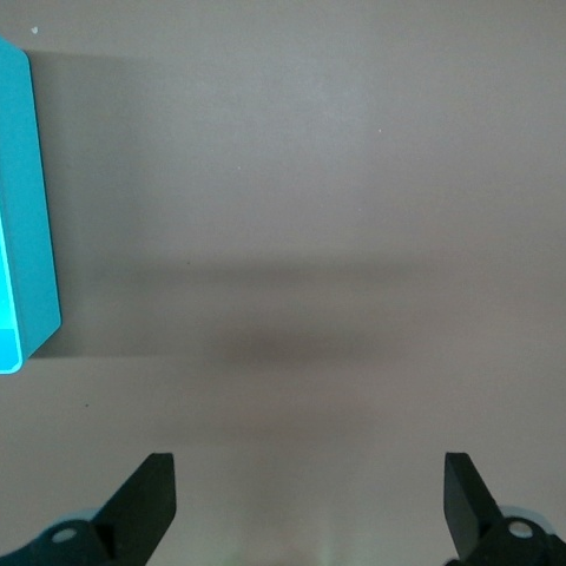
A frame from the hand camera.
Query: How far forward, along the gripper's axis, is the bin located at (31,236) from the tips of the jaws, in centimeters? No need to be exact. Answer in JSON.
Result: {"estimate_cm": 31}
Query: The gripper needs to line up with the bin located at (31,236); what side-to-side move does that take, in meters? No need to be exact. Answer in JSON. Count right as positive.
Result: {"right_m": -0.30}
